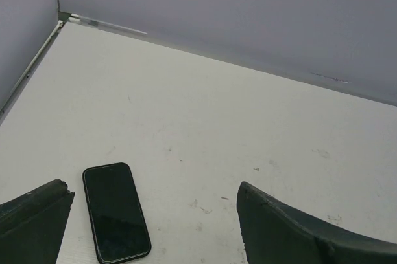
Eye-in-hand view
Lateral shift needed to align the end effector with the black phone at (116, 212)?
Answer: Roughly 0.062 metres left.
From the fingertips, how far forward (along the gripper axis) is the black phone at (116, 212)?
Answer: Estimated 0.111 metres.
